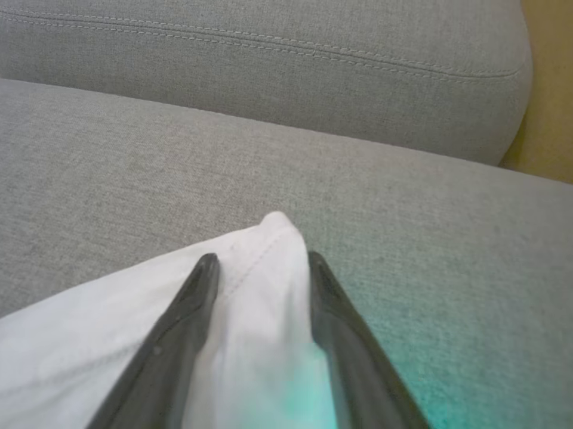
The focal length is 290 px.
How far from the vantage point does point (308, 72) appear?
0.837 ft

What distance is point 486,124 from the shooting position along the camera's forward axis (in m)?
0.271

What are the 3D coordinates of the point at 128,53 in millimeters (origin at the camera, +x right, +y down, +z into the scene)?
(-143, -146, 262)

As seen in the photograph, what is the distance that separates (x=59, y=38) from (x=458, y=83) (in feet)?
1.156

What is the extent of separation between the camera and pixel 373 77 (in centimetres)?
25.3

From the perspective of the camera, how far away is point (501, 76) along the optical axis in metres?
0.257

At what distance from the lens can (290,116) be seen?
27.3 cm

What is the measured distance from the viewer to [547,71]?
0.295 m

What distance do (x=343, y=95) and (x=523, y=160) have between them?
19.3cm

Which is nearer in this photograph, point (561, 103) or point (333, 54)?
point (333, 54)

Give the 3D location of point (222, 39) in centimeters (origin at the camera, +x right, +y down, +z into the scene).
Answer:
(-5.3, -14.6, 25.1)

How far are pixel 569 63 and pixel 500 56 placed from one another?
0.292 ft

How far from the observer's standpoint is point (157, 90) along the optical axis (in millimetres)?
274

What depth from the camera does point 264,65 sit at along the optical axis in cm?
25.6

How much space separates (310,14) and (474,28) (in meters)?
0.131

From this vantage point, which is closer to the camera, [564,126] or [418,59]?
[418,59]

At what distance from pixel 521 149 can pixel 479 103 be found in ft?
0.284

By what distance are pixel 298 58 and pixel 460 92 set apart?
0.439ft

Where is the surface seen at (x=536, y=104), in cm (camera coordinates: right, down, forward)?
(23.2, -10.2, 29.7)

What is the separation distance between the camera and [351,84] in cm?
25.7

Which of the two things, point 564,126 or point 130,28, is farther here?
point 564,126
